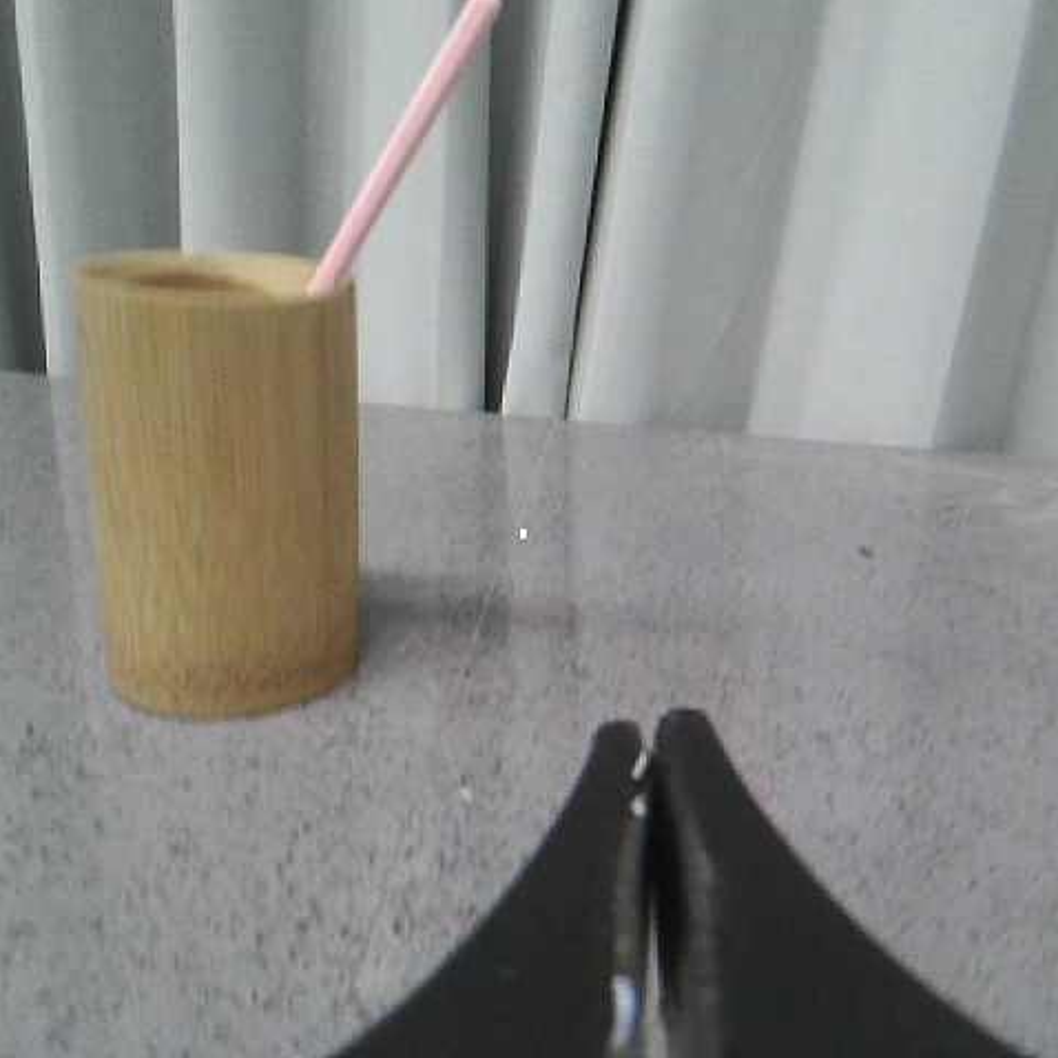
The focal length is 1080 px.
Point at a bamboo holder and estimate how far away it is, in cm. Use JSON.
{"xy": [218, 370], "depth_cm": 29.9}
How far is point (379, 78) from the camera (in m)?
0.630
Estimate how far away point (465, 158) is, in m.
0.640
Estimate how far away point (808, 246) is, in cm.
67.8
